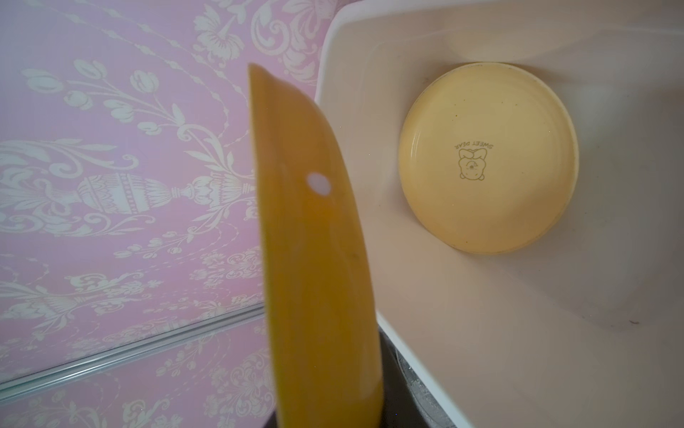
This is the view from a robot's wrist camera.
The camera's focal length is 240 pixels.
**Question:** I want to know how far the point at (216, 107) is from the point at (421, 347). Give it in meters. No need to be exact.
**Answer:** Best guess: 0.33 m.

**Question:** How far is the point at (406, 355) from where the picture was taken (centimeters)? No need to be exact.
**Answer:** Roughly 18 cm.

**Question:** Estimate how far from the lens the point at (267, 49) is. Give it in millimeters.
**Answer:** The depth is 279 mm.

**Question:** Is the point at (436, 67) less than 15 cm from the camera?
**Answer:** No.

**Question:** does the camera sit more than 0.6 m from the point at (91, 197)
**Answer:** No.

